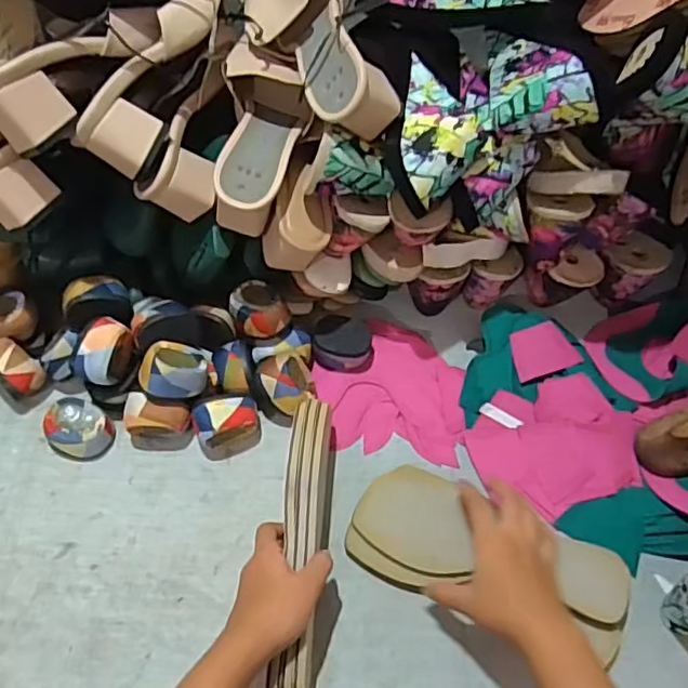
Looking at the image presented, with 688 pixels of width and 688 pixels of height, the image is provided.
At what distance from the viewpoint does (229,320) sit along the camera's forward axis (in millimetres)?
644

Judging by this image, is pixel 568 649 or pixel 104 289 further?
pixel 104 289

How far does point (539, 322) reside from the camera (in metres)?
0.676

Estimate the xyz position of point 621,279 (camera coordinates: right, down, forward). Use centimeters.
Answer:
(30.5, -7.1, 68.0)

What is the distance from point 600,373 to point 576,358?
0.033m

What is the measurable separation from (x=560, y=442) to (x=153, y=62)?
20.26 inches

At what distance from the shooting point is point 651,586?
1.825 feet

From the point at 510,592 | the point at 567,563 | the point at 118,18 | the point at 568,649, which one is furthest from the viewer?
the point at 567,563

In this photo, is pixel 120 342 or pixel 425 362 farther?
pixel 425 362

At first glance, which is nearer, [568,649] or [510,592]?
[568,649]

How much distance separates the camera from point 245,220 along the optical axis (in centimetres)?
56.1

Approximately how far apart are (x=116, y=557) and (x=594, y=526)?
44.3cm

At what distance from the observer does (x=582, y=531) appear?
587 mm

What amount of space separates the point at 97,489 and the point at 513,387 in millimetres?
424

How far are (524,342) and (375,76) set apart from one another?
31.2cm

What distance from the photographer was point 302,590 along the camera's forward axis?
1.528 ft

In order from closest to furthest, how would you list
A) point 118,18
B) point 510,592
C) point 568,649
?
point 568,649 < point 510,592 < point 118,18

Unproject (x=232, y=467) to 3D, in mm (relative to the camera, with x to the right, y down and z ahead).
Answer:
(-111, 123, 612)

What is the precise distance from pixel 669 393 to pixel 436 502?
0.275m

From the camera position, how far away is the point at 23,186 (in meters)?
0.513

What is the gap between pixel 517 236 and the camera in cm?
58.9

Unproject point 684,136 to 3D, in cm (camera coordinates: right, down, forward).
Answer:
(34.0, -20.7, 61.8)

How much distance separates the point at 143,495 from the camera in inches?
22.96
